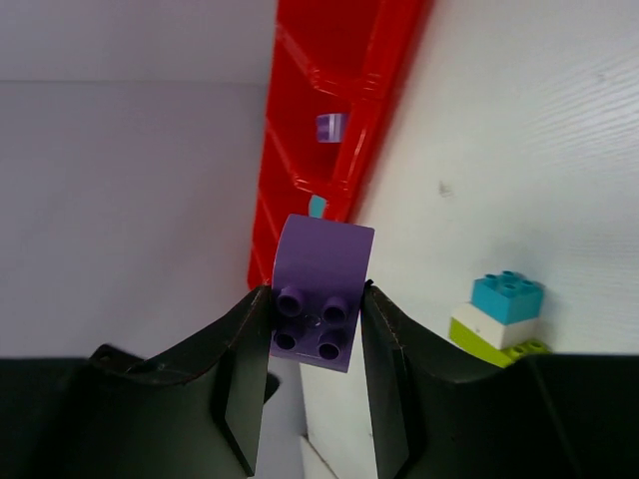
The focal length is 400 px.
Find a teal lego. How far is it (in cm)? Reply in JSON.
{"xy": [506, 296], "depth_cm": 25.0}
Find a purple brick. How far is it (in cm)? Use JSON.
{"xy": [322, 256], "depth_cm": 13.4}
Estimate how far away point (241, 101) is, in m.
0.80
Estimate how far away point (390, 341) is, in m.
0.09
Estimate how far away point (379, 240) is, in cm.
44.6
